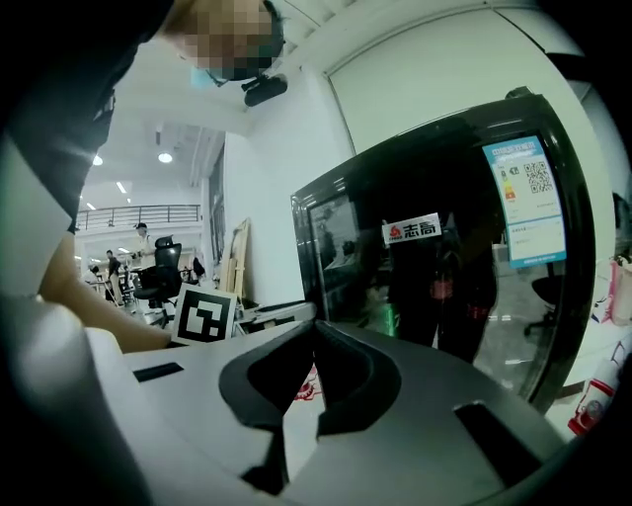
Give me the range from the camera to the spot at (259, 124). 1.46 m
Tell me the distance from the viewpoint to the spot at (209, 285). 2.06 m
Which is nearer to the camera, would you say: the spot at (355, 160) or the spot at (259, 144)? The spot at (355, 160)
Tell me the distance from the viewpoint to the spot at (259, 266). 1.64 m
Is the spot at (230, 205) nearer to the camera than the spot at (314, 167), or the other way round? The spot at (314, 167)
